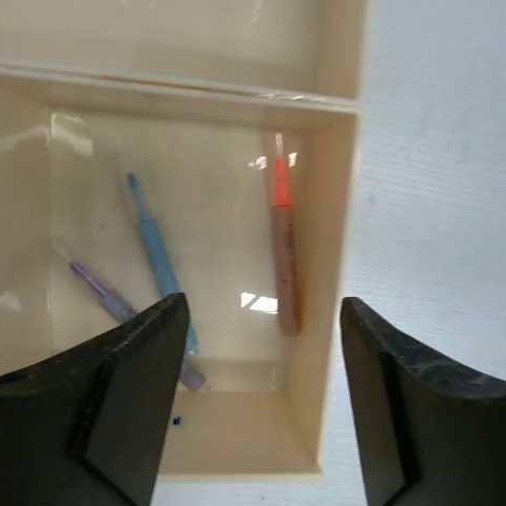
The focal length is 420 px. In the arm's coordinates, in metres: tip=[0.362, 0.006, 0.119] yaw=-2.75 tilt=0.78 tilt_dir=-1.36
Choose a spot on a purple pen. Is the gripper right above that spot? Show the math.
Purple pen: at (105, 292)
Going straight down, the gripper lands at: (241, 268)
Offset right in the picture: about -0.076 m
Offset up in the picture: about -0.012 m
Picture right, in the arm's axes = (cos(yaw), sin(yaw)) = (cos(-2.75), sin(-2.75)) = (-0.924, -0.382)
Picture up, in the arm's axes = (-sin(yaw), cos(yaw)) = (0.382, -0.924)
Move = offset right * picture right + offset up * picture up = -0.076 * (-0.924, -0.382) + (-0.012) * (0.382, -0.924) = (0.066, 0.040) m
Goal = tip + move = (0.362, 0.006) + (0.066, 0.040) = (0.428, 0.046) m
Length of the move = sqrt(0.066^2 + 0.040^2) = 0.077 m
Lined up (within 0.02 m)? 0.077 >= 0.02, so no
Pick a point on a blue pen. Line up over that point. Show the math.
Blue pen: at (158, 255)
Going straight down, the gripper lands at: (241, 268)
Offset right in the picture: about -0.046 m
Offset up in the picture: about 0.008 m
Picture right, in the arm's axes = (cos(yaw), sin(yaw)) = (cos(-2.75), sin(-2.75)) = (-0.924, -0.382)
Picture up, in the arm's axes = (-sin(yaw), cos(yaw)) = (0.382, -0.924)
Move = offset right * picture right + offset up * picture up = -0.046 * (-0.924, -0.382) + 0.008 * (0.382, -0.924) = (0.046, 0.010) m
Goal = tip + move = (0.362, 0.006) + (0.046, 0.010) = (0.408, 0.016) m
Length of the move = sqrt(0.046^2 + 0.010^2) = 0.047 m
Lined up before moving (within 0.02 m)? 0.047 >= 0.02, so no
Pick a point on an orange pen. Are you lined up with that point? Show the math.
Orange pen: at (283, 255)
Going straight down, the gripper lands at: (241, 268)
Offset right in the picture: about 0.023 m
Offset up in the picture: about 0.008 m
Picture right, in the arm's axes = (cos(yaw), sin(yaw)) = (cos(-2.75), sin(-2.75)) = (-0.924, -0.382)
Picture up, in the arm's axes = (-sin(yaw), cos(yaw)) = (0.382, -0.924)
Move = offset right * picture right + offset up * picture up = 0.023 * (-0.924, -0.382) + 0.008 * (0.382, -0.924) = (-0.018, -0.016) m
Goal = tip + move = (0.362, 0.006) + (-0.018, -0.016) = (0.344, -0.010) m
Length of the move = sqrt((-0.018)^2 + (-0.016)^2) = 0.024 m
Lined up (within 0.02 m)? 0.024 >= 0.02, so no
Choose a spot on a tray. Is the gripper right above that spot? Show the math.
Tray: at (333, 265)
Going straight down, the gripper lands at: (241, 268)
Offset right in the picture: about 0.035 m
Offset up in the picture: about 0.009 m
Picture right, in the arm's axes = (cos(yaw), sin(yaw)) = (cos(-2.75), sin(-2.75)) = (-0.924, -0.382)
Picture up, in the arm's axes = (-sin(yaw), cos(yaw)) = (0.382, -0.924)
Move = offset right * picture right + offset up * picture up = 0.035 * (-0.924, -0.382) + 0.009 * (0.382, -0.924) = (-0.029, -0.022) m
Goal = tip + move = (0.362, 0.006) + (-0.029, -0.022) = (0.333, -0.016) m
Length of the move = sqrt((-0.029)^2 + (-0.022)^2) = 0.036 m
Lined up (within 0.02 m)? 0.036 >= 0.02, so no
